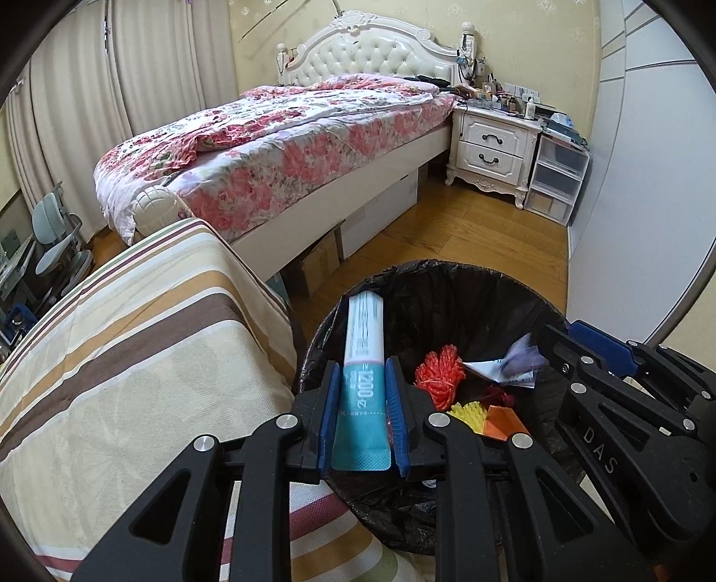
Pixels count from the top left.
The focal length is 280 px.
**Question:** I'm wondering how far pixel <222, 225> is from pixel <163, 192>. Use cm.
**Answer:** roughly 18.9 centimetres

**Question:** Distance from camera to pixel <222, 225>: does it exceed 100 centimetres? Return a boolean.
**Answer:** false

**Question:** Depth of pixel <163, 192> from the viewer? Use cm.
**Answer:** roughly 35.6 centimetres

